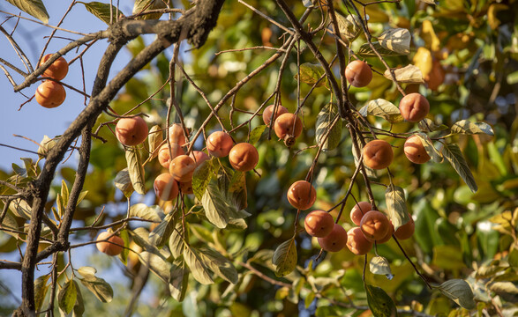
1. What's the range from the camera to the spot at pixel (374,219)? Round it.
around 149 centimeters
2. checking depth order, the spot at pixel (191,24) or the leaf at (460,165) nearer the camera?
the spot at pixel (191,24)
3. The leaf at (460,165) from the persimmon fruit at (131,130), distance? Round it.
around 65 centimeters
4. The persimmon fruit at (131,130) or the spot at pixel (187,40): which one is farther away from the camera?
the persimmon fruit at (131,130)
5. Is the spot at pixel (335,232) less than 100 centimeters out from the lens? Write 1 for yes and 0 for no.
0
